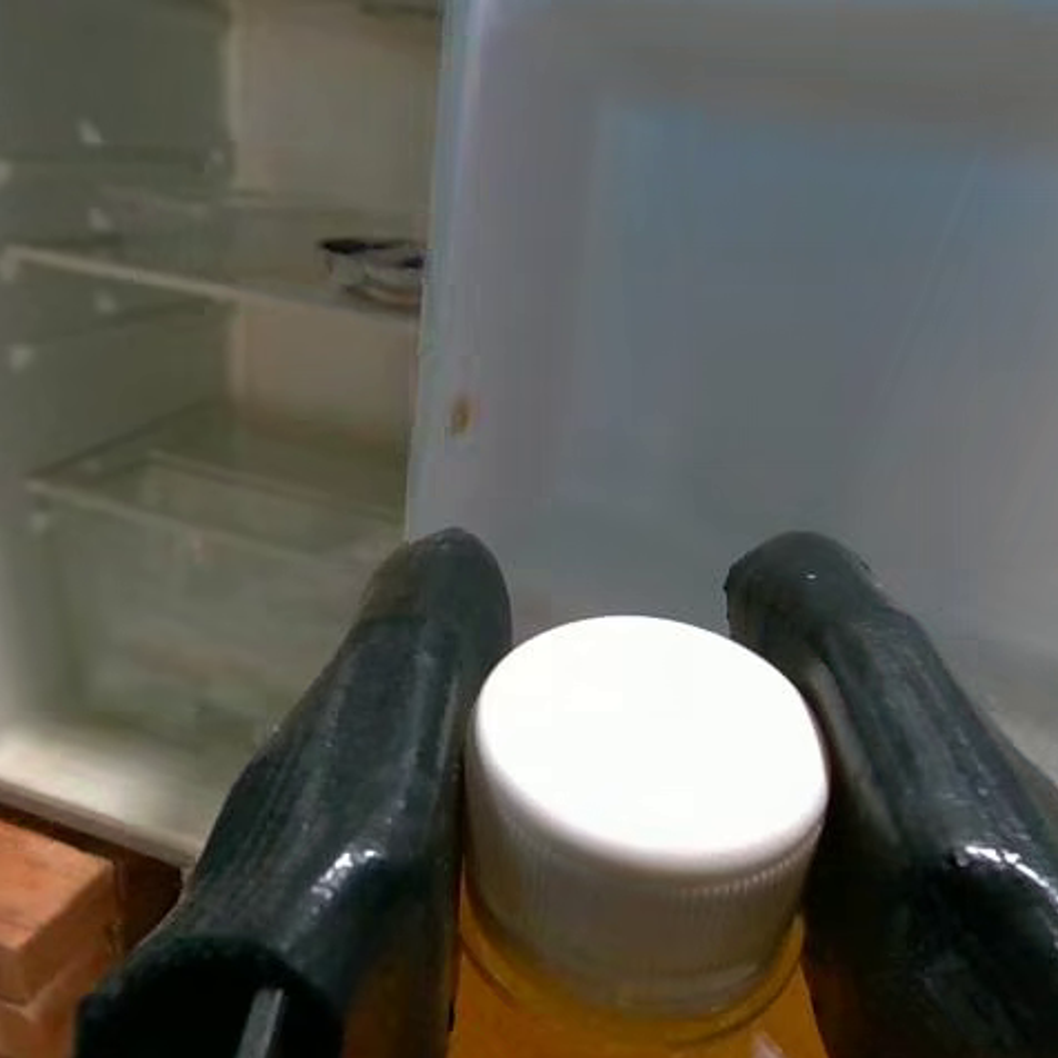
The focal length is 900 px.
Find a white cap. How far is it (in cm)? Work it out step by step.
Pixel: (647, 776)
Opposite edges: (608, 1006), (672, 622)
Apparent size = √((672 − 608)² + (1006 − 622)²) = 389 px
Actual size ≈ 3.0 cm
Distance from the camera = focal length × actual size / apparent size = 900 × 3.0 / 389 = 6.9 cm
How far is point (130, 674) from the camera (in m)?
0.755
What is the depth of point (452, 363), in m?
0.321
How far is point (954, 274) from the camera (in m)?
0.275
